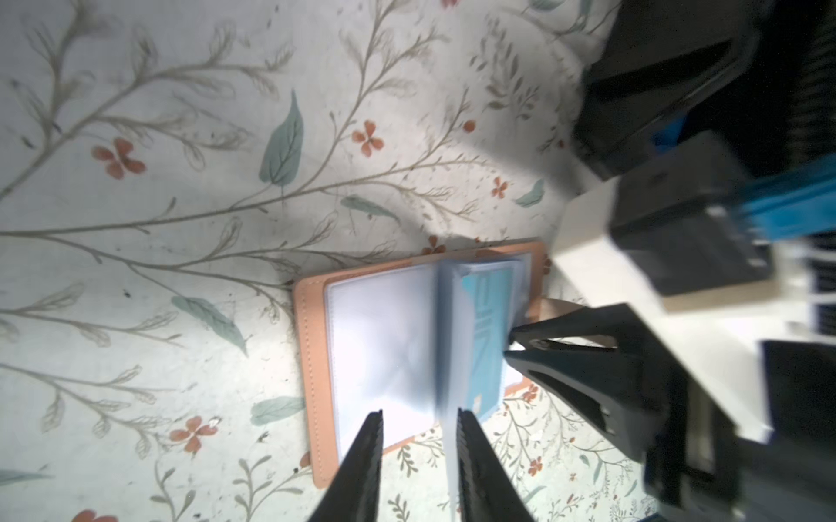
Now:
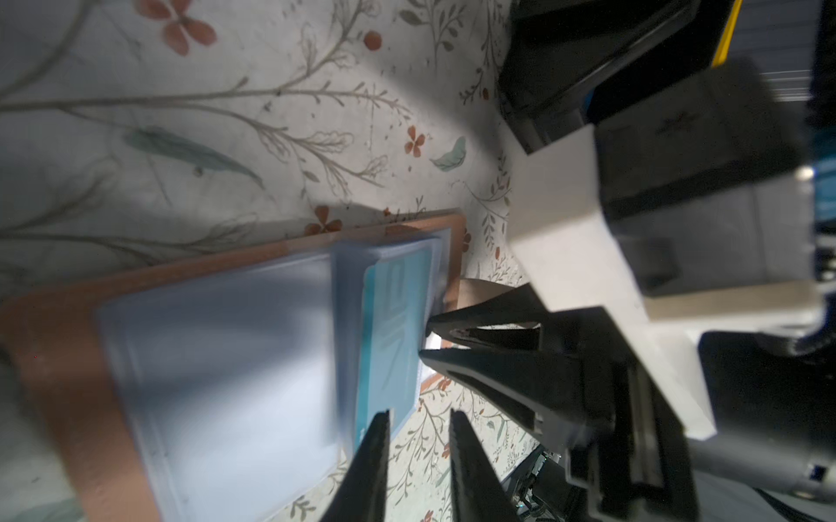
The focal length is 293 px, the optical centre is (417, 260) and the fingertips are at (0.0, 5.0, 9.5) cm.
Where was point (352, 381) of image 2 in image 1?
[447, 359]
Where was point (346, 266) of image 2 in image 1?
[446, 277]
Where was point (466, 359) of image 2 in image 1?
[541, 358]
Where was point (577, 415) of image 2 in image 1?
[634, 403]
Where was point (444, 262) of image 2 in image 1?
[525, 281]
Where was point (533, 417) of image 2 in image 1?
[600, 411]
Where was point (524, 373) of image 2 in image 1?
[588, 367]
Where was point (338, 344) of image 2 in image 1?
[437, 332]
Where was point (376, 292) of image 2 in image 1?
[466, 296]
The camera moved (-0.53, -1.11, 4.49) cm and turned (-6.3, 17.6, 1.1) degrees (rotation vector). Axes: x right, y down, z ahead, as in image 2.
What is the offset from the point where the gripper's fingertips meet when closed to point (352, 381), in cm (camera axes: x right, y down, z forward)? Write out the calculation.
Match in image 1: (447, 359)
Lens distortion: small
Without the rotation = (447, 359) rotated by (6.3, -17.6, -1.1) degrees = (358, 326)
Disparity in y = 326 - 381 = -55 px
Pixels from centre = 326 - 260 = 66 px
Depth = (focal length · move down - pixels from centre · move ahead) / disparity = (293 · (-1.11) - 66 · 4.49) / (-55) = (-325.23 - 296.34) / (-55) = -621.57 / (-55) = 11.3 cm
Right of the camera ≈ -2.5 cm
Down from the camera ≈ 4.3 cm
From the fingertips = (right, down, depth) - fingertips = (-2.5, 4.3, 11.3) - (0.0, 5.0, 9.5) = (-2.5, -0.7, 1.8) cm
Between the fingers? no
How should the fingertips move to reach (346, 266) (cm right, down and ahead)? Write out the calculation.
Match in image 1: (446, 277)
Lens distortion: small, but non-square pixels can throw off triangulation
Depth by eye ≈ 11.0 cm
Right of the camera = (x - centre x) · depth / focal length = (346 - 417) · 11.0 / 293 = -2.7 cm
Down from the camera = (y - centre y) · depth / focal length = (266 - 260) · 11.0 / 293 = 0.2 cm
From the fingertips = (right, down, depth) - fingertips = (-2.7, 0.2, 11.0) - (0.0, 5.0, 9.5) = (-2.7, -4.8, 1.5) cm
Between the fingers? no
